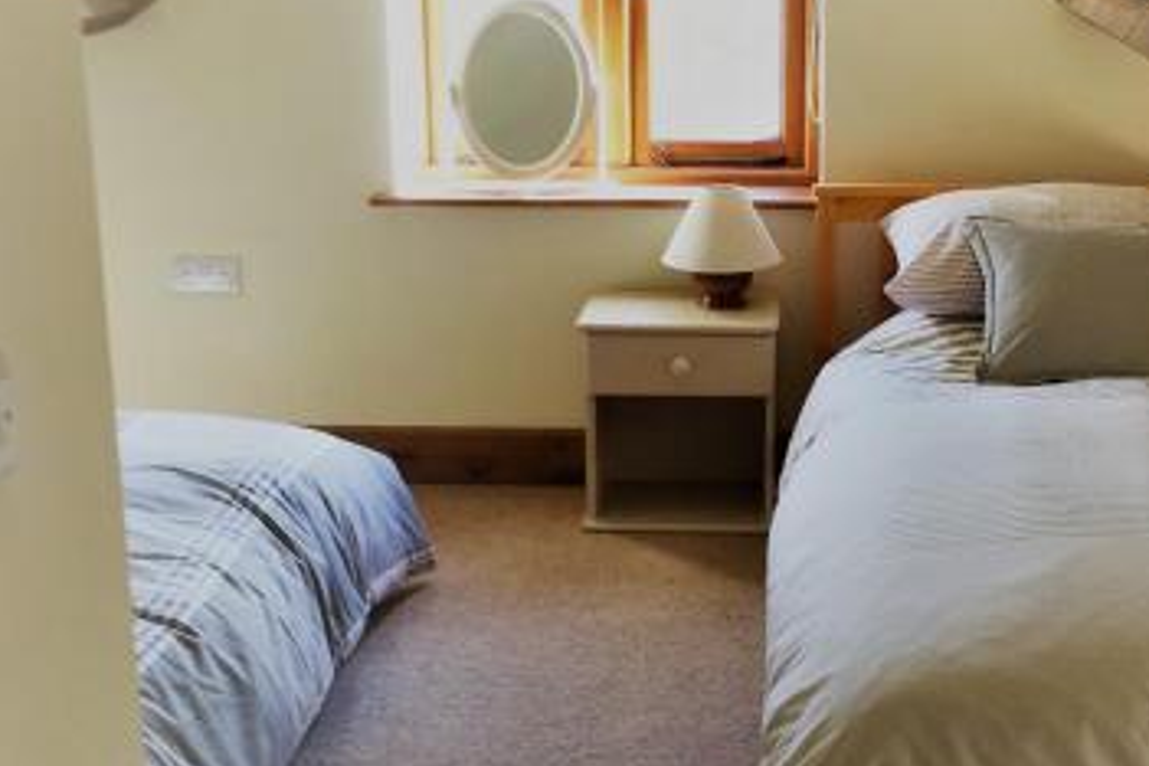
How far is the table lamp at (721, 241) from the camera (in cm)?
395.7
